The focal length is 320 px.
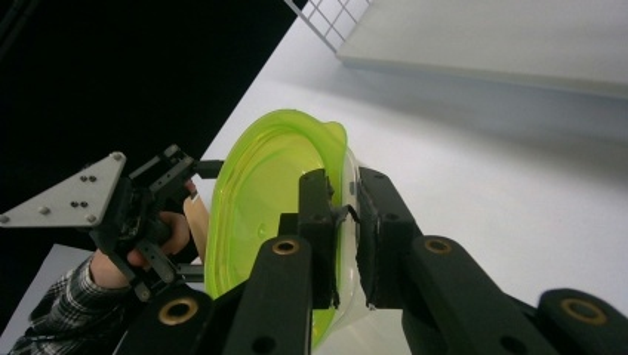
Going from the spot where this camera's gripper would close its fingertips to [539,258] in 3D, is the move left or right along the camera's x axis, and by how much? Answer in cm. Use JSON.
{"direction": "right", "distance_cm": 10.4}

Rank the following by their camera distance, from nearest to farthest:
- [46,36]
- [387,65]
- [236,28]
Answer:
1. [387,65]
2. [46,36]
3. [236,28]

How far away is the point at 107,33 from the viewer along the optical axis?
929 mm

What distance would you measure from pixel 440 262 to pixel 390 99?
0.776 feet

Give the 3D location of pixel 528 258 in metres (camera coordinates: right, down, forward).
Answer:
(0.109, 0.041, 0.163)

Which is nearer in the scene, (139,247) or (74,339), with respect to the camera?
(139,247)

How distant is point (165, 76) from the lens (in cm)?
105.0

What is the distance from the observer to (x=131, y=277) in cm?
26.9

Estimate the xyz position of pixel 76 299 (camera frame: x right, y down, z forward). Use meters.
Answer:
(-0.257, 0.133, 0.346)

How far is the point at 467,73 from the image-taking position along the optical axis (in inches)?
8.89

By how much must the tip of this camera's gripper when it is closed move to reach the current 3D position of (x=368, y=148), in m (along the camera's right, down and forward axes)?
(0.038, -0.031, 0.165)

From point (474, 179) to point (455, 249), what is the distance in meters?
0.144

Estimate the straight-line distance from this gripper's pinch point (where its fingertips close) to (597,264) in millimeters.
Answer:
128

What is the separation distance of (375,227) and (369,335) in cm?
15.0

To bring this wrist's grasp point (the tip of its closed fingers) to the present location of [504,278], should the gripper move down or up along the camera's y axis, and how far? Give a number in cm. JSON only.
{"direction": "down", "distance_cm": 4.6}

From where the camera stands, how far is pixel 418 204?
220 millimetres

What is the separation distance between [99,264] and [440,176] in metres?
0.337

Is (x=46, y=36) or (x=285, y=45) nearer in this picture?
(x=285, y=45)

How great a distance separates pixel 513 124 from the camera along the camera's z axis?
0.198 m

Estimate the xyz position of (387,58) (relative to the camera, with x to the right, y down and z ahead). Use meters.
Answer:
(0.066, -0.107, 0.288)

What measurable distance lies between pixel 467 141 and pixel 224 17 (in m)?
1.064

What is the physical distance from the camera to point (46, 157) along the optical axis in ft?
3.203

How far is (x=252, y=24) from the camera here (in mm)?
1110

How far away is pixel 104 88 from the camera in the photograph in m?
0.981

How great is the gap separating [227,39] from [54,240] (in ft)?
2.995

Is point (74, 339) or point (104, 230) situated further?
point (74, 339)

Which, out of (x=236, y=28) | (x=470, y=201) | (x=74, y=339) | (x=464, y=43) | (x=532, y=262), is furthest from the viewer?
(x=236, y=28)
